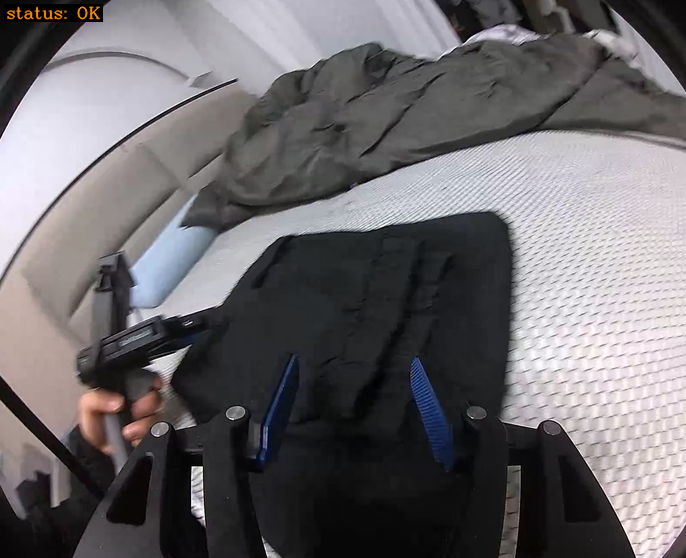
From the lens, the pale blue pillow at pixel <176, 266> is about 74.0cm away.
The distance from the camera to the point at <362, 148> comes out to 47.9cm.
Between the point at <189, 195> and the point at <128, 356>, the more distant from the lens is the point at <189, 195>.
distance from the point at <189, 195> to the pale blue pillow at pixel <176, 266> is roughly 64.9cm
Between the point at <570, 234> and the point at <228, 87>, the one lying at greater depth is the point at <228, 87>.
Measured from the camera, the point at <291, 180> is 58.3cm away.
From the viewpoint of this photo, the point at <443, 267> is 19.1cm away.
